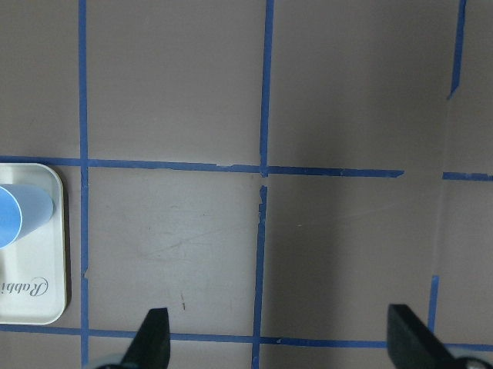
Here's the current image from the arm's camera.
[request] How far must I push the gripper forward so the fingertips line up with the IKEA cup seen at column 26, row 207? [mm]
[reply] 251 millimetres
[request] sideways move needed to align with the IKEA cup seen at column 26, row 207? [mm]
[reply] 271 millimetres left
